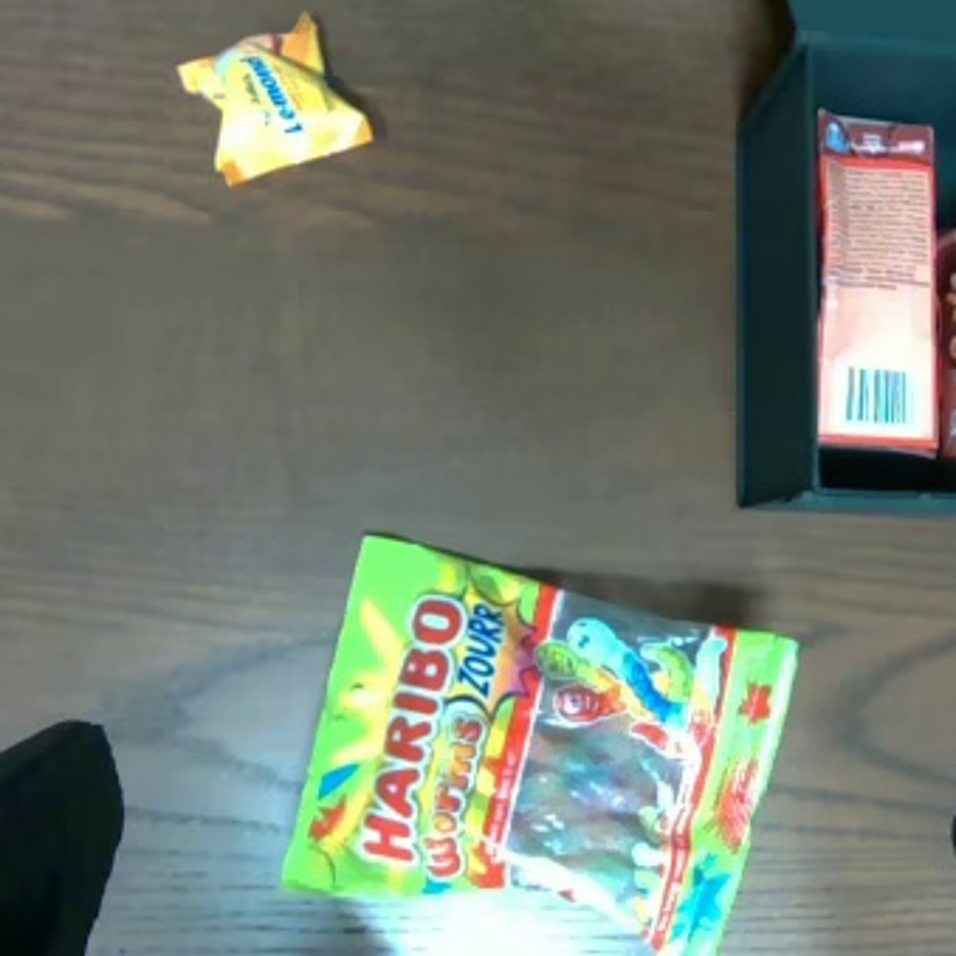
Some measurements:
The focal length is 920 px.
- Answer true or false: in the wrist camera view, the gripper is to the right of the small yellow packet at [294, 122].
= true
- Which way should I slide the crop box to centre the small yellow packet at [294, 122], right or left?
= left
